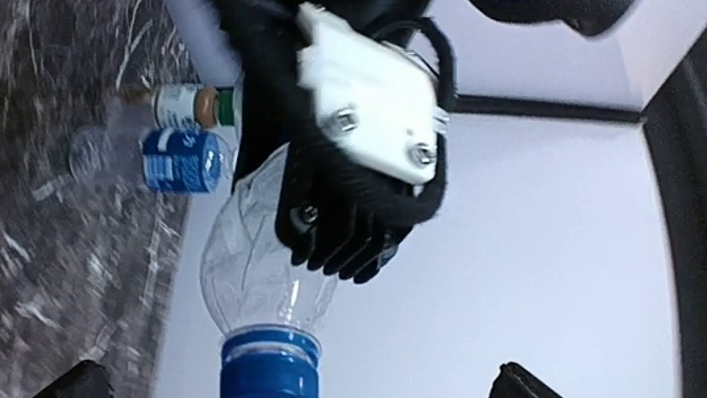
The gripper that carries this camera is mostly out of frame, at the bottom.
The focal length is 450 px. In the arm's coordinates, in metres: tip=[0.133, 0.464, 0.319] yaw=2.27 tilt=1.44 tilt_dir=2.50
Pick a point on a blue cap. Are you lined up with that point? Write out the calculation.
Blue cap: pixel (269, 380)
Going straight down, the gripper lands: left of the image
Offset right in the image ≈ 0.018 m
Offset up in the image ≈ -0.011 m
Image right, in the arm's axes = (cos(yaw), sin(yaw)) = (cos(2.27), sin(2.27)) = (-0.644, 0.765)
Image up, in the arm's axes = (-sin(yaw), cos(yaw)) = (-0.765, -0.644)
Move = offset right × image right + offset up × image up = 0.018 × (-0.644, 0.765) + (-0.011) × (-0.765, -0.644) = (-0.003, 0.021) m
Target = tip + move = (0.133, 0.464) + (-0.003, 0.021) = (0.130, 0.485) m
Length of the move = √((-0.003)² + 0.021²) = 0.021 m
Lined up (within 0.02 m)? 0.021 ≥ 0.02, so no
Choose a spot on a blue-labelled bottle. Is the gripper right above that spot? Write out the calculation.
Blue-labelled bottle: pixel (182, 161)
Going straight down, the gripper lands: left of the image
Offset right in the image ≈ 0.316 m
Offset up in the image ≈ -0.016 m
Image right, in the arm's axes = (cos(yaw), sin(yaw)) = (cos(2.27), sin(2.27)) = (-0.644, 0.765)
Image up, in the arm's axes = (-sin(yaw), cos(yaw)) = (-0.765, -0.644)
Move = offset right × image right + offset up × image up = 0.316 × (-0.644, 0.765) + (-0.016) × (-0.765, -0.644) = (-0.191, 0.252) m
Target = tip + move = (0.133, 0.464) + (-0.191, 0.252) = (-0.058, 0.716) m
Length of the move = √((-0.191)² + 0.252²) = 0.316 m
Lined up (within 0.02 m)? 0.316 ≥ 0.02, so no
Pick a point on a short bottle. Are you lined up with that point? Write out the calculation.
Short bottle: pixel (182, 103)
Going straight down, the gripper lands: left of the image
Offset right in the image ≈ 0.384 m
Offset up in the image ≈ 0.035 m
Image right, in the arm's axes = (cos(yaw), sin(yaw)) = (cos(2.27), sin(2.27)) = (-0.644, 0.765)
Image up, in the arm's axes = (-sin(yaw), cos(yaw)) = (-0.765, -0.644)
Move = offset right × image right + offset up × image up = 0.384 × (-0.644, 0.765) + 0.035 × (-0.765, -0.644) = (-0.274, 0.271) m
Target = tip + move = (0.133, 0.464) + (-0.274, 0.271) = (-0.141, 0.735) m
Length of the move = √((-0.274)² + 0.271²) = 0.385 m
Lined up (within 0.02 m)? 0.385 ≥ 0.02, so no
